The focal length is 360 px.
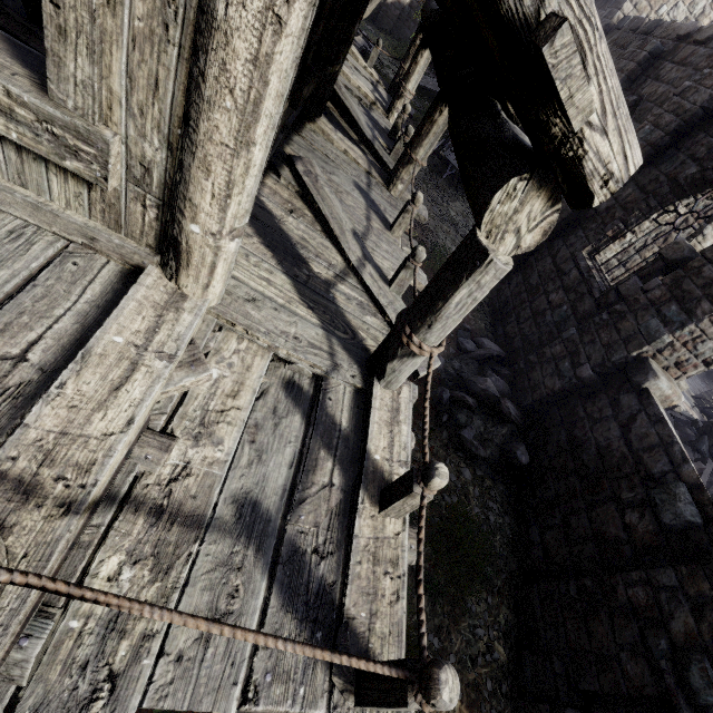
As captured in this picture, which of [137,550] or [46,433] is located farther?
[137,550]

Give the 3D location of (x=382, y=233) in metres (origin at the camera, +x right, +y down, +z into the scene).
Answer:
(0.42, -1.96, 5.69)

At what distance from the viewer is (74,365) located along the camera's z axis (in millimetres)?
2141

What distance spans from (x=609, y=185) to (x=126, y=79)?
2.77 m

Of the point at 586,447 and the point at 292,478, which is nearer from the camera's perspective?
the point at 292,478

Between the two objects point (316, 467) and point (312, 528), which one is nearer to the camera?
point (312, 528)

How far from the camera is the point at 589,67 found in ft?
5.76

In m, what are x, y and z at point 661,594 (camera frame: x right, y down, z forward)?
(3.90, 3.05, 4.57)

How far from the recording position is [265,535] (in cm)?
247

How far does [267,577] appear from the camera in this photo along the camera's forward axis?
92.0 inches

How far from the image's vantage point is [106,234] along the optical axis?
254 centimetres

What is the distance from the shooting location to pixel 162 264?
270cm

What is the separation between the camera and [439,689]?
5.63 ft

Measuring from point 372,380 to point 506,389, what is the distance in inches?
226

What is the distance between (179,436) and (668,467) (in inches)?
266

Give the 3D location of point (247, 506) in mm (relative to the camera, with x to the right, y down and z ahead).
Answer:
(-769, 1061, 2525)

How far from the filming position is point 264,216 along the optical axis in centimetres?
411

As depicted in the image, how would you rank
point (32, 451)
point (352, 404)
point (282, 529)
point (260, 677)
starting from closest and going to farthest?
point (32, 451), point (260, 677), point (282, 529), point (352, 404)

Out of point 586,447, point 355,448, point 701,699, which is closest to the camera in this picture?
point 355,448

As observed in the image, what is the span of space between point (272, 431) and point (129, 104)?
7.56 feet

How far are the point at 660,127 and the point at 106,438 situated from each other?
12657 mm

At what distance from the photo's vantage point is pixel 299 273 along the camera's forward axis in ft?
13.0

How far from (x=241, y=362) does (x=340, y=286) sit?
1.72 m
